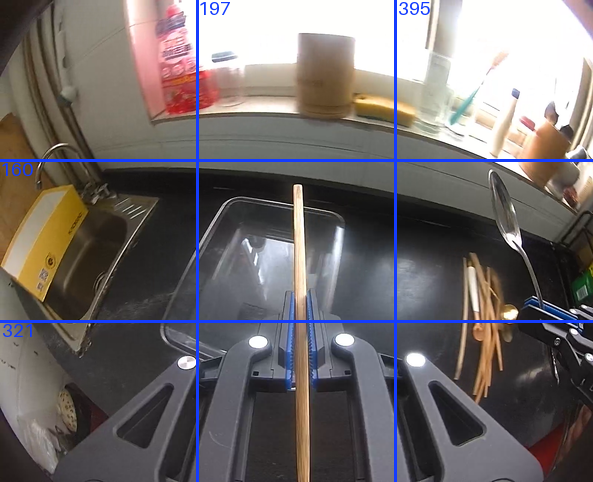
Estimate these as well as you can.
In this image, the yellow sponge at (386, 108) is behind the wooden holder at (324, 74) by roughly 1.6 inches.
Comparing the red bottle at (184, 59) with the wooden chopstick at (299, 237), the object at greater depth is the red bottle.
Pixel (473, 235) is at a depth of 15.7 inches.
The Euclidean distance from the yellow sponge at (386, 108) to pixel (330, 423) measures 18.1 inches.
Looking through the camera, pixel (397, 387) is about 2.5 inches away.
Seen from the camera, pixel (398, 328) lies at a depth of 11.6 inches.
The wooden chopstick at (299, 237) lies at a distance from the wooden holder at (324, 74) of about 10.1 inches.
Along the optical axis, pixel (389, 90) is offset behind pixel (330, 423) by 3.6 inches.
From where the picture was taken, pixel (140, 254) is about 14.5 inches away.
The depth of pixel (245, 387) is 2.3 inches.
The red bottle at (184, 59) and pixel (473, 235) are 27.0 inches apart.
